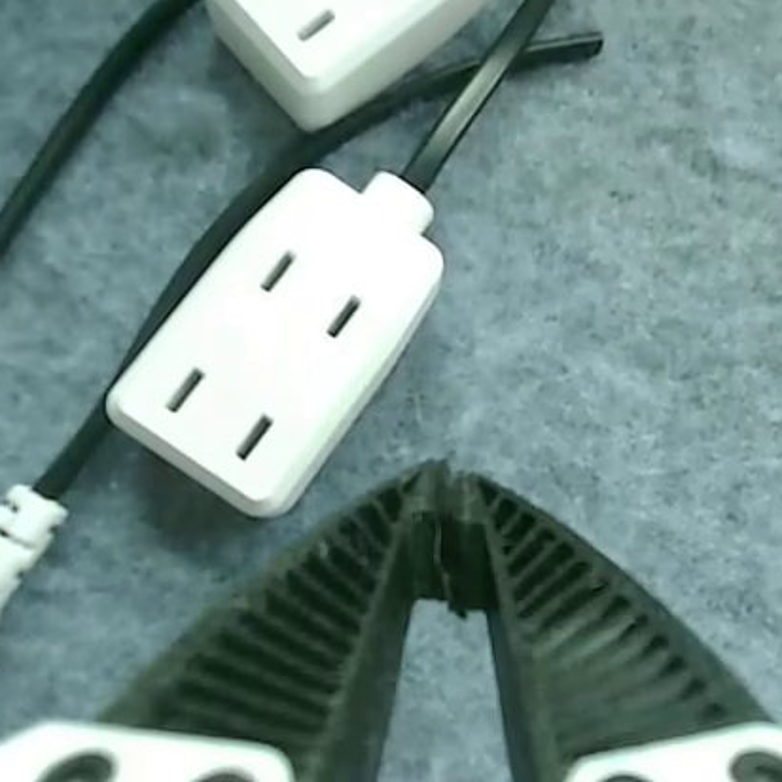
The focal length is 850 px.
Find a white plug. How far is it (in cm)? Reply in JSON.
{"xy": [283, 341], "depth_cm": 12.5}
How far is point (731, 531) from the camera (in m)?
0.151
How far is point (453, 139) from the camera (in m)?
0.148
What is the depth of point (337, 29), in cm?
13.8
